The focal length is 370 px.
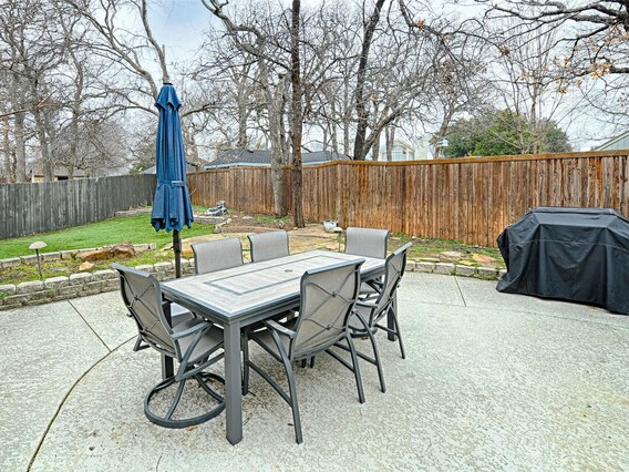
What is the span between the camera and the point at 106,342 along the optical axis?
3.46 meters

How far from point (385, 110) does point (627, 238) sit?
267 inches

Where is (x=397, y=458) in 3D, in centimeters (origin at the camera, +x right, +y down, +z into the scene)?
(44, 117, 192)

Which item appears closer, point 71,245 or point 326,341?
point 326,341

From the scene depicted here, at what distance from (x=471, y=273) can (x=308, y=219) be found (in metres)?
5.31

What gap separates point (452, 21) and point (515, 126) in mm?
10491

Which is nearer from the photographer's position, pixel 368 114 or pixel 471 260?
pixel 471 260

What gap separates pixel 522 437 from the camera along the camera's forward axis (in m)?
2.05

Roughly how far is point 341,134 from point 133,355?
17037mm

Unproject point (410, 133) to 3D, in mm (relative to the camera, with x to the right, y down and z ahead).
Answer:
(2843, -3023, 10698)

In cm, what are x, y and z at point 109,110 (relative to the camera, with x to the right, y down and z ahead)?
(-670, -411, 1230)

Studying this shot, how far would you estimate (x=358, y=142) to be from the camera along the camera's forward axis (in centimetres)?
1067

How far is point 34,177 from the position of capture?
1341 inches

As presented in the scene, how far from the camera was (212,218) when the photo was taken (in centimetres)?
1094

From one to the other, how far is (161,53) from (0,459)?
46.7 ft

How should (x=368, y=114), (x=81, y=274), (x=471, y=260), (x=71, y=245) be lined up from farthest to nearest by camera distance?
(x=368, y=114), (x=71, y=245), (x=471, y=260), (x=81, y=274)

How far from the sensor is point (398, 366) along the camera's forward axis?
291 centimetres

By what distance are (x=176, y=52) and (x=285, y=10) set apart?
6.67 meters

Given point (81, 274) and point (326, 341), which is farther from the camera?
point (81, 274)

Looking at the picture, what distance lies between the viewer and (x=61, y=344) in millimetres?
3446

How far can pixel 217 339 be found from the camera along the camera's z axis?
2428 millimetres

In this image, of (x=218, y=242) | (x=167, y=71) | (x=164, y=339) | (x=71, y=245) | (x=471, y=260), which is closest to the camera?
(x=164, y=339)

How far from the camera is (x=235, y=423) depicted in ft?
6.77
